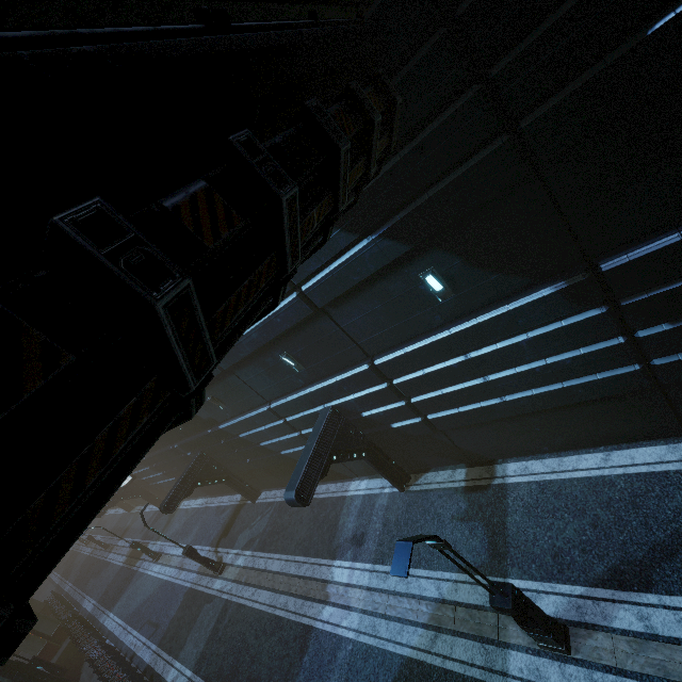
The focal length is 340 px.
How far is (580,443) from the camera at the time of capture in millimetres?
10227

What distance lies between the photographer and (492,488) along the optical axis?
37.7 feet

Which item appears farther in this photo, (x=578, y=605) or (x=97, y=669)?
(x=97, y=669)

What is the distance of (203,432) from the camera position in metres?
19.2

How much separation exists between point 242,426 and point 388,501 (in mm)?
7611

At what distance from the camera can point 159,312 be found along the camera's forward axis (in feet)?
5.24

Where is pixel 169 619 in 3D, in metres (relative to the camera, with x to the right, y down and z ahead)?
(-9.73, 15.86, 19.41)

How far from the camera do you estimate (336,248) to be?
8.26 m

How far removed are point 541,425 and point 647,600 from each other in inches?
167

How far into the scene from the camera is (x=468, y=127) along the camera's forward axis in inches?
229

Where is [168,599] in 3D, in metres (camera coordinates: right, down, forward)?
(-10.61, 15.94, 21.03)

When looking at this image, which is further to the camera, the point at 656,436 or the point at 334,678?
the point at 334,678

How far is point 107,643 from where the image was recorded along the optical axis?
22.5 metres

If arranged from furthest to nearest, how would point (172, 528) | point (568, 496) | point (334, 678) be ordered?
1. point (172, 528)
2. point (334, 678)
3. point (568, 496)

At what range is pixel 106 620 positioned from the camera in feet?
82.4

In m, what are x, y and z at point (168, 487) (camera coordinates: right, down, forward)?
(-15.36, 13.08, 30.44)

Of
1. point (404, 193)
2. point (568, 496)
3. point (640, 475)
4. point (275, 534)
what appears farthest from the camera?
point (275, 534)

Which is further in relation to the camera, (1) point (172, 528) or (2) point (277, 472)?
(1) point (172, 528)

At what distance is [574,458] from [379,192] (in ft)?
31.9

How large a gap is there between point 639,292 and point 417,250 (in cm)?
445

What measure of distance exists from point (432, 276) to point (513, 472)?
7.70 meters

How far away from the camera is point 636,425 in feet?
29.8

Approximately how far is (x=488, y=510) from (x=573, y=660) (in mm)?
3894
